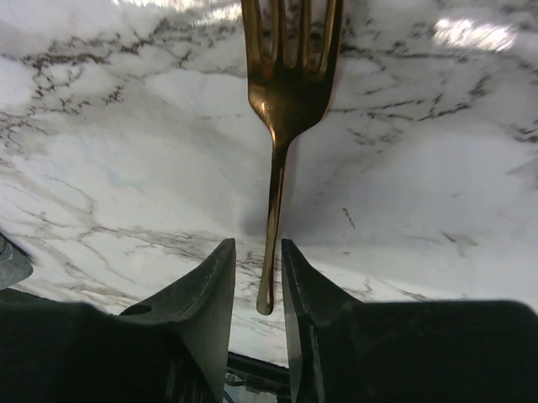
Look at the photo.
Would rotating the camera to the left push the grey cloth at column 15, row 264 further from the centre of view?
No

Would pulling the grey cloth at column 15, row 264 to the right bring it closer to the centre of the photo?
Yes

